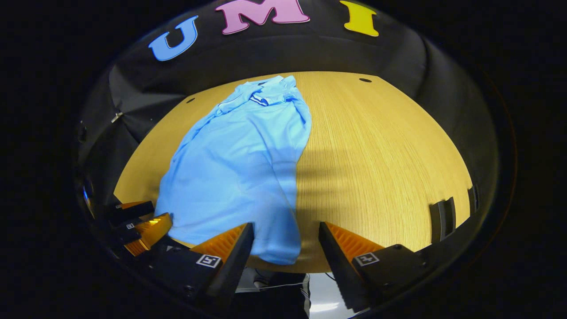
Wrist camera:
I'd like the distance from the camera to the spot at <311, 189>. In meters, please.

0.17 meters.

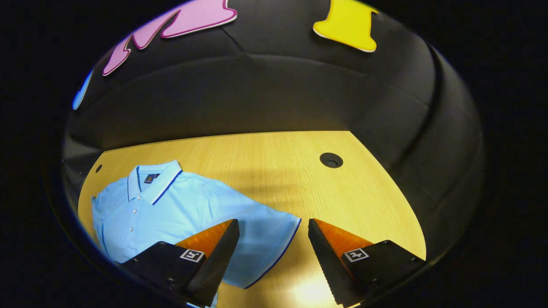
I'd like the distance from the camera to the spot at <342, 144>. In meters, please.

0.35 meters.

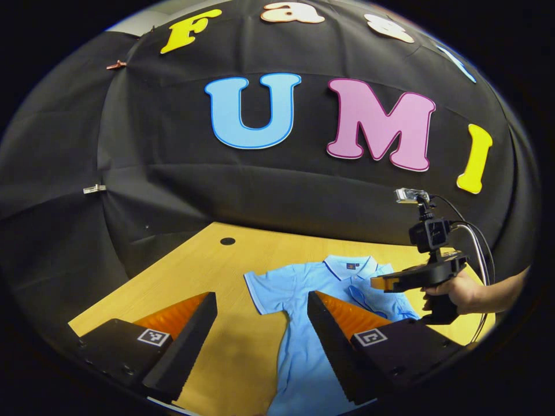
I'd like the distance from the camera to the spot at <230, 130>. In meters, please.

0.51 meters.

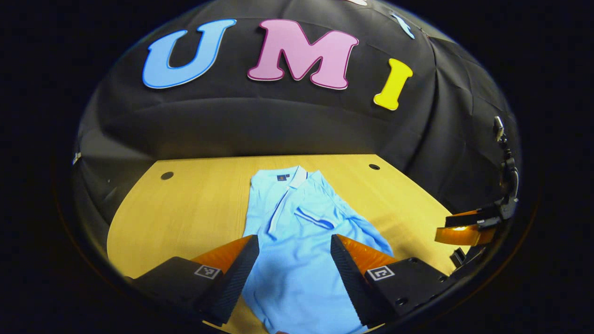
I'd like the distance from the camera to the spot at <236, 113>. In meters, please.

0.42 meters.

